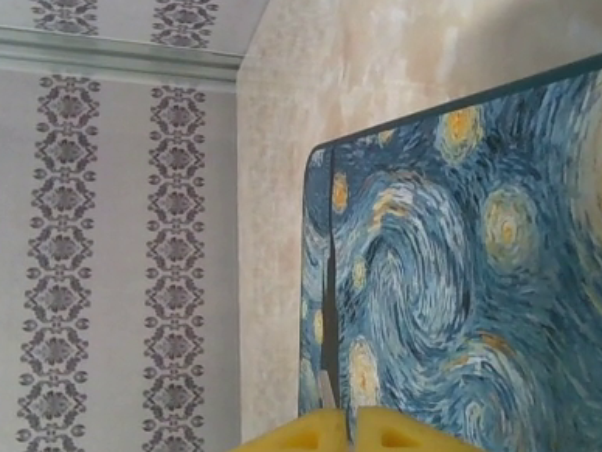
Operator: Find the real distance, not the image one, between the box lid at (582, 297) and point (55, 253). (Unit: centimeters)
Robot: I'd say 74.2 cm.
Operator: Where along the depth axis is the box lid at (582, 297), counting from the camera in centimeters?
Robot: Roughly 8.4 cm.
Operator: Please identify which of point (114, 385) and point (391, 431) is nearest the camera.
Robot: That's point (391, 431).
